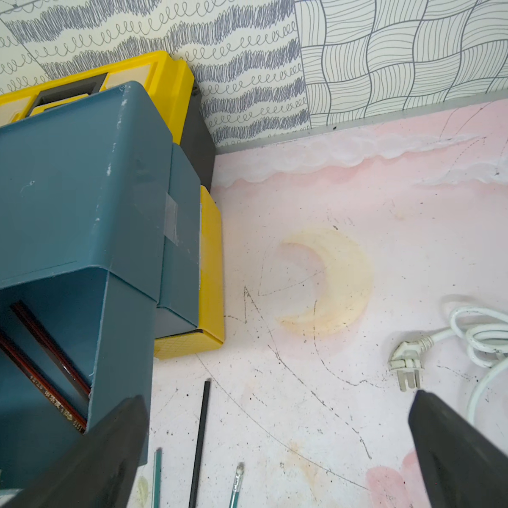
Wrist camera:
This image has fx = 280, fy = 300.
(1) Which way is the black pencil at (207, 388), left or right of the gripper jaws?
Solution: left
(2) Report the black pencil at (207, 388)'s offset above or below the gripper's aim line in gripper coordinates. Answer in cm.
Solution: 21.5 centimeters down
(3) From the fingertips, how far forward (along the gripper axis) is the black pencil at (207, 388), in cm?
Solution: 18.1 centimeters
